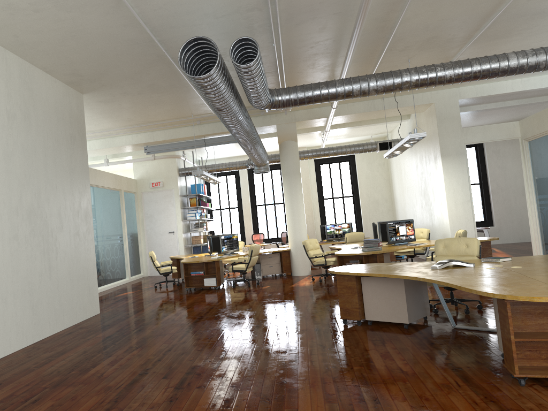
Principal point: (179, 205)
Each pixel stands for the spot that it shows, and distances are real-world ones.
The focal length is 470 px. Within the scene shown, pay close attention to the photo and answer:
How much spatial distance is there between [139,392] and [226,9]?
16.4 feet

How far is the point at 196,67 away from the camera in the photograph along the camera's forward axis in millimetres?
6692

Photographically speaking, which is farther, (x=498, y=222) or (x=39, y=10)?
(x=498, y=222)

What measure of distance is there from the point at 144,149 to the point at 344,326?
9.17 metres

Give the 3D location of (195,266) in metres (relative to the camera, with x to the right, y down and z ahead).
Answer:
(0.40, 1.52, 11.91)

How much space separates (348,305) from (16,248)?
475cm

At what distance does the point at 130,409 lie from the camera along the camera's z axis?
4027mm

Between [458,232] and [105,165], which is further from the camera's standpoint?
[105,165]

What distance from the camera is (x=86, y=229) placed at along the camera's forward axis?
30.3 feet

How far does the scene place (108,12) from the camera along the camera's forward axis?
6.28 meters

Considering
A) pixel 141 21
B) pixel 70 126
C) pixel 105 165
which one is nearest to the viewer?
pixel 141 21

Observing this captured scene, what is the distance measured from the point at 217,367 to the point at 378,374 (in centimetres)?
158

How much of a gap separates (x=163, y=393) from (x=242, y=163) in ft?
42.0

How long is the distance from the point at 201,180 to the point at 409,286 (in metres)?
14.2

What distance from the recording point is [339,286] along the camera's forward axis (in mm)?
6530

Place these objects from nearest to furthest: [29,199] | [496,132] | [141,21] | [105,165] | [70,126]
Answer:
[141,21], [29,199], [70,126], [496,132], [105,165]

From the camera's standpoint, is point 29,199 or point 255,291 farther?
point 255,291

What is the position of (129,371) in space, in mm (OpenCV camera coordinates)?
(-545, 1806, 5175)

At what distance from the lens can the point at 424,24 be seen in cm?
765

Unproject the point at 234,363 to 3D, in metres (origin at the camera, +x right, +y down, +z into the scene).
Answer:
(0.60, 1.70, 5.13)

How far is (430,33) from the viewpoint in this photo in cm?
807

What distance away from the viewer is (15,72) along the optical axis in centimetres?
735

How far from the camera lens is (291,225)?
42.6ft
